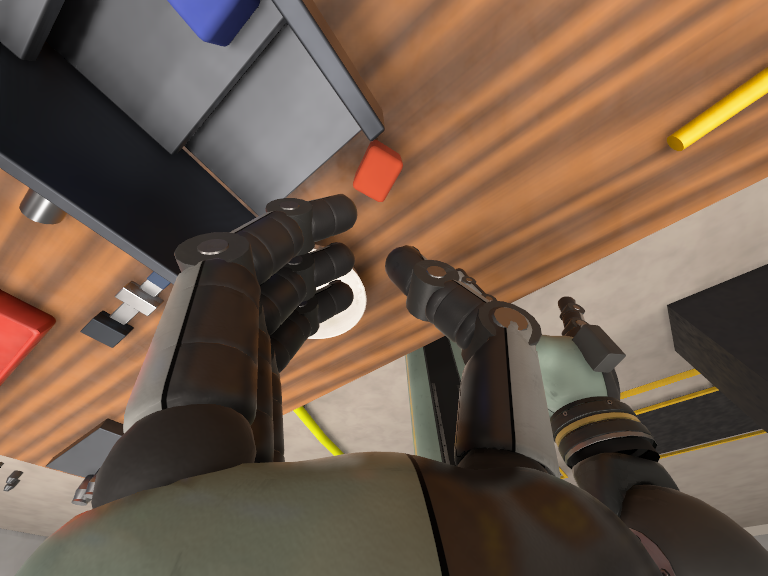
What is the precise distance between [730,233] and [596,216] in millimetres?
1707

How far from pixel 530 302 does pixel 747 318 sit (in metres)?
0.978

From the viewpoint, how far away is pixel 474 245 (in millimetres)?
401

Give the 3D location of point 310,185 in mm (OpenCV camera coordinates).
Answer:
(-92, -129, 348)

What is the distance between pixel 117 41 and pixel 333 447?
276.4cm

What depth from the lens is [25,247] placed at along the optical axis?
15.44 inches

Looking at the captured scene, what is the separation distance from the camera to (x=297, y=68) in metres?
0.264

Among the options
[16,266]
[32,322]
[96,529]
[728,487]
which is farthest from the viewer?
[728,487]

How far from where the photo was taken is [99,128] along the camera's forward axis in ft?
0.760

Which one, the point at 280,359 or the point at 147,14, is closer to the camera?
the point at 280,359

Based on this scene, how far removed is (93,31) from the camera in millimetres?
225

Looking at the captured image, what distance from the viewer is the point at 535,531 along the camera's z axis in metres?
0.033

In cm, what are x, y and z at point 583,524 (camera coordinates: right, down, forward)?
(2.6, 3.1, 3.6)

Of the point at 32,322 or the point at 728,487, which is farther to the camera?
the point at 728,487

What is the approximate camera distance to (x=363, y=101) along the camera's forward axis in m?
0.156

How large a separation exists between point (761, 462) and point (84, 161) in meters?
5.393

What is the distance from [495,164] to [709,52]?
0.217 m

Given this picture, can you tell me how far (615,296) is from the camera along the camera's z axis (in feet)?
5.140

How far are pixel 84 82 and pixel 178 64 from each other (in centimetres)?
8.7

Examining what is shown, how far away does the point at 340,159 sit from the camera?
0.330 meters

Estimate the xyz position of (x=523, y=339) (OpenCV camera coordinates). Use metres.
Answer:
(0.044, 0.016, 0.087)

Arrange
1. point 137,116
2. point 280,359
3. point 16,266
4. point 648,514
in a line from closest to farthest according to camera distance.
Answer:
point 280,359
point 648,514
point 137,116
point 16,266

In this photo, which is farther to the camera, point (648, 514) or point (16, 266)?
point (16, 266)
